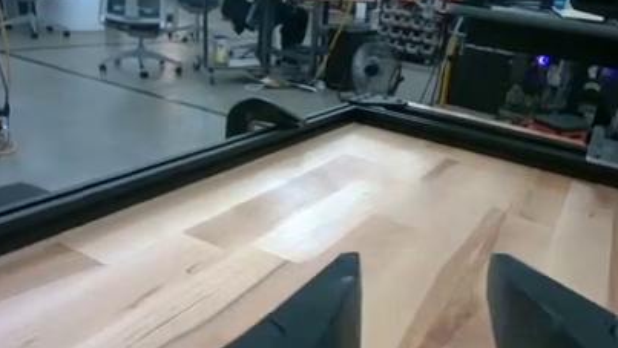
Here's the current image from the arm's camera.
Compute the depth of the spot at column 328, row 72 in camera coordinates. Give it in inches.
Approximately 141 in.
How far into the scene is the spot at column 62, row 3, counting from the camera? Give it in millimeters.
Roughly 4399 mm from the viewpoint.
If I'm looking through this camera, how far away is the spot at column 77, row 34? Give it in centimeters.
Looks like 455 cm.
